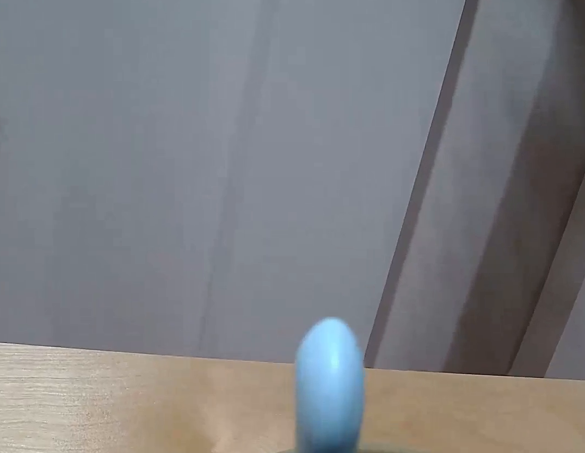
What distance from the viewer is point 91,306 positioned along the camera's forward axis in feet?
5.18

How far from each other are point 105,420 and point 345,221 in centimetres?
120.4

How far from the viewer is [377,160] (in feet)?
4.95

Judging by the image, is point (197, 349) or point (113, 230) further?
point (197, 349)

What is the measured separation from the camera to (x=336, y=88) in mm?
1430

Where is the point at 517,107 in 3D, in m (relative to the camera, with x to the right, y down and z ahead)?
(0.756, -0.420, 1.784)

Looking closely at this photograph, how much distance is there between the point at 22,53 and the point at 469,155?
136.3cm

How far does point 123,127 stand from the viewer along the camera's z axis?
1.47 meters

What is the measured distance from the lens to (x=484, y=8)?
5.465ft

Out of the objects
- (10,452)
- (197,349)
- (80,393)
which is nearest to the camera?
(10,452)

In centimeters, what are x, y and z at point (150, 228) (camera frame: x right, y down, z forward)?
(-41.4, -0.3, 155.7)

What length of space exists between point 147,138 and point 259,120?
32.5 cm

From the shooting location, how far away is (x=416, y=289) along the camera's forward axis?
1870mm

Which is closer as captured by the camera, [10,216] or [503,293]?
[10,216]

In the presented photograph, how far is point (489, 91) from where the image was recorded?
5.721 feet

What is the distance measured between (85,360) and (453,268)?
162.5cm

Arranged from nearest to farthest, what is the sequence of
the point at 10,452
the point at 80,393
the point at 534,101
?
the point at 10,452, the point at 80,393, the point at 534,101

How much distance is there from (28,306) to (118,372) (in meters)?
1.26

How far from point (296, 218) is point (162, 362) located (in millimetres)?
1044

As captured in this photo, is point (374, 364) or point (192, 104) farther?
point (374, 364)

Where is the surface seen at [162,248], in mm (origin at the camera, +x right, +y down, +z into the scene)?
(-385, 56, 1578)

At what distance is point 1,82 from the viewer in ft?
4.51

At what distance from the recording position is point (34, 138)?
1429mm
